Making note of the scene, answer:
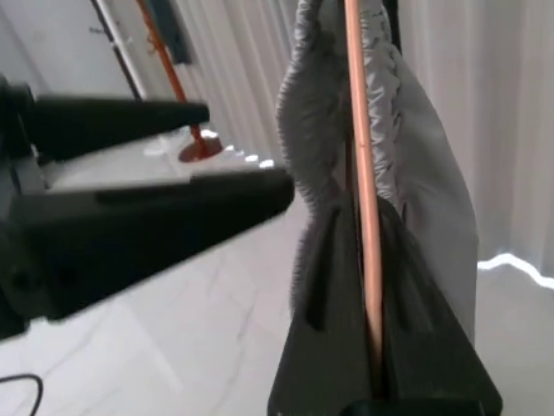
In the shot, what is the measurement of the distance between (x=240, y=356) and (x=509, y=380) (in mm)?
878

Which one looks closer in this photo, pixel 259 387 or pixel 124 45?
pixel 259 387

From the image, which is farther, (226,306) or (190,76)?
(190,76)

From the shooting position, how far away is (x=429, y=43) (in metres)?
1.229

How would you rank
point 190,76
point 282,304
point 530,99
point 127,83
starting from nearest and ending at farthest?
point 530,99, point 282,304, point 190,76, point 127,83

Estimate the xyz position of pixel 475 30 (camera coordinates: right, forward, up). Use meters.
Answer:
(0.557, 1.084, 0.500)

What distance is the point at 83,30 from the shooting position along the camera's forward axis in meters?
3.348

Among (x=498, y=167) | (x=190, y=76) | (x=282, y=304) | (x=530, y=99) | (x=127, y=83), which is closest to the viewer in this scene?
(x=530, y=99)

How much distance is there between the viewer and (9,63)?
3.314 metres

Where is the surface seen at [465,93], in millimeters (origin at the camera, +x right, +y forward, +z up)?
(590, 1214, 360)

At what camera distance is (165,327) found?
5.454ft

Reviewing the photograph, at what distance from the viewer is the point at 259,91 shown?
2293mm

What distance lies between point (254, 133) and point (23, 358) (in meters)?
1.678

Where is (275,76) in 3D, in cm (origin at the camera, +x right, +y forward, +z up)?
(-0.2, 202.5, 65.4)

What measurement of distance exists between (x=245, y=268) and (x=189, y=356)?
1.554 feet

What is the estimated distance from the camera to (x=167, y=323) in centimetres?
167.4

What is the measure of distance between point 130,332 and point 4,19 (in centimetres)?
277.1

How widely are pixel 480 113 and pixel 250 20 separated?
1.244 meters

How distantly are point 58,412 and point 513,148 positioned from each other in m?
1.749

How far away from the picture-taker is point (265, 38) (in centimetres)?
193.3

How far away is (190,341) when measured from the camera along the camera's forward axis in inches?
61.58

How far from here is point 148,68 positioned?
10.374ft

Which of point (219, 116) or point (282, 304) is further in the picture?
point (219, 116)
